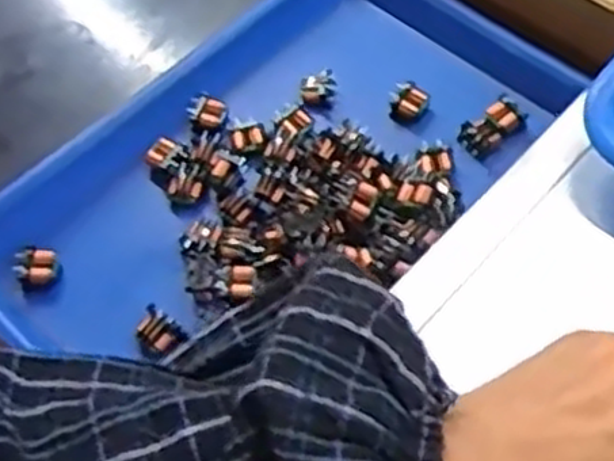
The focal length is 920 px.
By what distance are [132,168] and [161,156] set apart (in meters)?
0.024

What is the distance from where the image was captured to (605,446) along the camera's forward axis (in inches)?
9.82

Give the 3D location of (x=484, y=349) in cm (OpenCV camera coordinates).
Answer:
(6.4, 4.2, 33.6)

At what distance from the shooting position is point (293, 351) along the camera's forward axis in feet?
0.846

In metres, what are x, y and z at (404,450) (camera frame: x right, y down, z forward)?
(0.026, 0.058, 0.254)

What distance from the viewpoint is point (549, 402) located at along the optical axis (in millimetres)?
261

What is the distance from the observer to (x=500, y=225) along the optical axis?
35.8 centimetres

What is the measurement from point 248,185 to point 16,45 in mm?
218

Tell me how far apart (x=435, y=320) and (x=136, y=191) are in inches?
10.29

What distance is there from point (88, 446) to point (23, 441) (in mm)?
17

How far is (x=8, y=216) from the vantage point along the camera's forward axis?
52.0 centimetres

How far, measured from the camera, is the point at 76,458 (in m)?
0.266

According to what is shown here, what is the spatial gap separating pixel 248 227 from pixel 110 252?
8.3cm

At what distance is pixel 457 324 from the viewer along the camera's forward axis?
33.8 cm

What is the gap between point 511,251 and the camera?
0.354 meters

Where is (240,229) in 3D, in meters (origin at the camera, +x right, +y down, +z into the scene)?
(-0.036, -0.001, 0.512)

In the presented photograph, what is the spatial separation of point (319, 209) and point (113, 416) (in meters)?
0.239

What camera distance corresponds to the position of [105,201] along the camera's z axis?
540 mm
